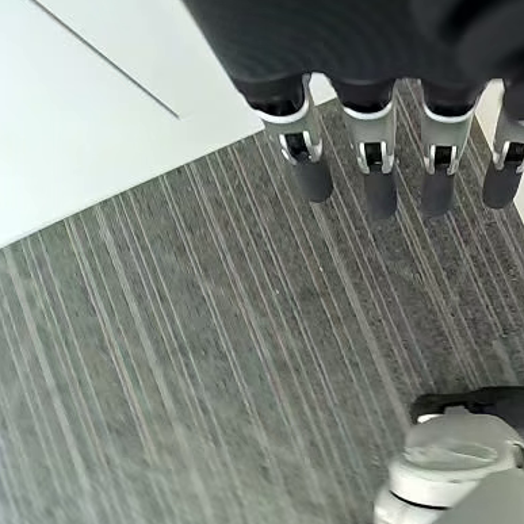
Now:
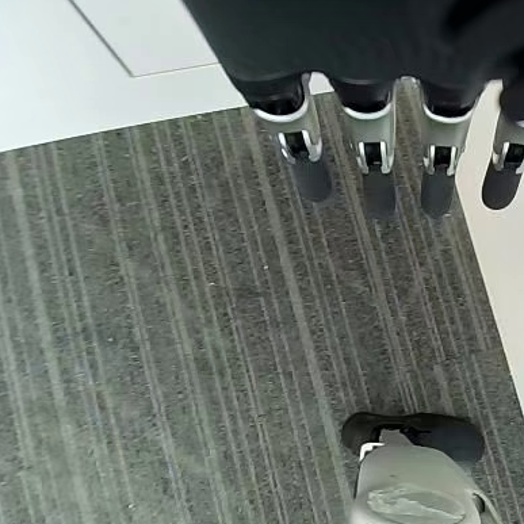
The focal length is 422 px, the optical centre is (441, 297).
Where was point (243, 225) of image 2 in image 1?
[295, 233]
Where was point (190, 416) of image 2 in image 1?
[277, 411]
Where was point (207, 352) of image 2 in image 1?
[283, 353]
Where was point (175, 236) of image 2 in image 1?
[240, 254]
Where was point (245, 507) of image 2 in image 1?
[335, 487]
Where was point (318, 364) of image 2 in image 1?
[381, 353]
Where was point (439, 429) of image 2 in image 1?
[503, 401]
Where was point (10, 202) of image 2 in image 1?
[104, 247]
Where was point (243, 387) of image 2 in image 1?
[317, 381]
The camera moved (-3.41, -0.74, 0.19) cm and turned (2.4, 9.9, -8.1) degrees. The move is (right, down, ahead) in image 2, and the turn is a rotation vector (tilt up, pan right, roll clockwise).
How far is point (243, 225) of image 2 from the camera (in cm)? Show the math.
Match in image 1: (295, 233)
Lens distortion: small
Corrected for the turn = (295, 233) rotated by (-2.4, -9.9, 8.1) degrees = (219, 220)
Parallax in x = 219 - 243 = -24 px
Pixels from centre = 219 - 441 = -222 px
Depth = (focal length · move right - pixels from centre · move ahead) / parallax = (422 · (-3.41) - (-222) · 0.19) / (-24) = (-1439.02 - (-42.18)) / (-24) = -1396.84 / (-24) = 58.2 cm
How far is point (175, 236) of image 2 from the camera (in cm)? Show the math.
Match in image 1: (240, 254)
Lens distortion: small
Corrected for the turn = (240, 254) rotated by (-2.4, -9.9, 8.1) degrees = (151, 232)
Parallax in x = 151 - 175 = -24 px
Pixels from centre = 151 - 441 = -290 px
Depth = (focal length · move right - pixels from centre · move ahead) / parallax = (422 · (-3.41) - (-290) · 0.19) / (-24) = (-1439.02 - (-55.1)) / (-24) = -1383.92 / (-24) = 57.7 cm
